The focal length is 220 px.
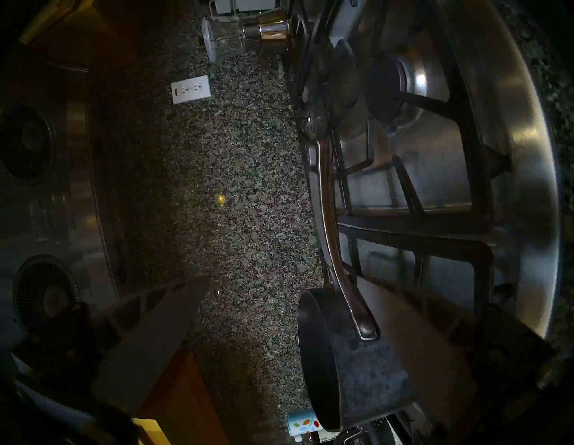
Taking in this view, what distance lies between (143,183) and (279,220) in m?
0.406

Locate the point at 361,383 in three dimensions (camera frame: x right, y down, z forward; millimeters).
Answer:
(63, 131, 158)

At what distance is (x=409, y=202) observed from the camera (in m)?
0.182

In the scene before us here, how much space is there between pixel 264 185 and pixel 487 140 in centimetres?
54.9

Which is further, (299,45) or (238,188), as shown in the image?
(238,188)

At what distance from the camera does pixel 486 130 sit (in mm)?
102

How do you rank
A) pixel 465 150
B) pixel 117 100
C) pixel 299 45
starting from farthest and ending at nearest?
pixel 117 100, pixel 299 45, pixel 465 150

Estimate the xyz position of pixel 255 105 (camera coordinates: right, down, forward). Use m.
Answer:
(-0.081, -0.331, 0.607)

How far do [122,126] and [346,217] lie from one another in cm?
68.1

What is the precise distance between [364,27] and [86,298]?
2.576ft

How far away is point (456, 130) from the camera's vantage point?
122 millimetres

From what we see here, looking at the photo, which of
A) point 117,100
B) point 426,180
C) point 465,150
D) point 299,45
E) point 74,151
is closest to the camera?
point 465,150

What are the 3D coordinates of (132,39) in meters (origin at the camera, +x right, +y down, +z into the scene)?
(-0.457, -0.548, 0.517)

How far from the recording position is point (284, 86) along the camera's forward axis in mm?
610

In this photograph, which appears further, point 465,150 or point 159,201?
point 159,201

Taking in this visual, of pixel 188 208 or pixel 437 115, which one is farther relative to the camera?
pixel 188 208

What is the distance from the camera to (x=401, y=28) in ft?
0.465

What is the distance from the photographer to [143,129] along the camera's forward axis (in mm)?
583

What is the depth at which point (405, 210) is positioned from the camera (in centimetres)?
19.4

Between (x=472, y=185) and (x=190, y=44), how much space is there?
2.628 feet

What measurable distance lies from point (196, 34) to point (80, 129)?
0.448 metres

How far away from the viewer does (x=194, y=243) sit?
2.011ft

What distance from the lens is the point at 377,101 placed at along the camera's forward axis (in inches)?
8.11
